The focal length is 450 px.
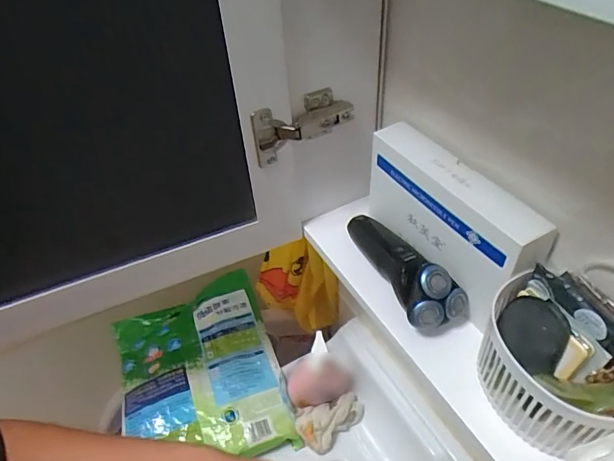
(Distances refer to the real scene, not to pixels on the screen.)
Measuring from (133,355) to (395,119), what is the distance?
59.0 cm

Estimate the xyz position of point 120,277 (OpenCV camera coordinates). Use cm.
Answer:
(-18.9, 4.8, 46.0)

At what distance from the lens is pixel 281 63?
1.295 feet

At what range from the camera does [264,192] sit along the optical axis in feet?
1.59

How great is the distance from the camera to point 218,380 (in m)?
0.70

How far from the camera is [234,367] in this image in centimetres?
72.5

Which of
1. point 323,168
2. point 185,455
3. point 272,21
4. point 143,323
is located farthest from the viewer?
point 143,323

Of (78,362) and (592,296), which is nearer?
(592,296)

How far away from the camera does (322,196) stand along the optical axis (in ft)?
1.73

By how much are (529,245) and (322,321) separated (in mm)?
564

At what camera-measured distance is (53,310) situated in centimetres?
45.6

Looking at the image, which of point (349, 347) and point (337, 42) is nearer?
point (337, 42)

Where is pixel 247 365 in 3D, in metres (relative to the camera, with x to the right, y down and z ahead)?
(-0.095, 0.218, 0.732)

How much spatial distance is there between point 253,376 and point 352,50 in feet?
1.69

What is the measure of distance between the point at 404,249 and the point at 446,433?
0.35m

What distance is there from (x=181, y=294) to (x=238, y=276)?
0.11m

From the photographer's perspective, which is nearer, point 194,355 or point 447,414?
point 447,414

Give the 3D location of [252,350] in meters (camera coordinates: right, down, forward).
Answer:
(-0.090, 0.198, 0.746)

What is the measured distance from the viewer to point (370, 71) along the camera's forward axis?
0.47 m

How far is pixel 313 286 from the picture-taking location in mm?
820

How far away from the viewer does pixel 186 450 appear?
0.39 metres

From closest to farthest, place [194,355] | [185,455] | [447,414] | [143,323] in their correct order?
[185,455]
[447,414]
[194,355]
[143,323]

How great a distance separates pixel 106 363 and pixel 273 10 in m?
0.73
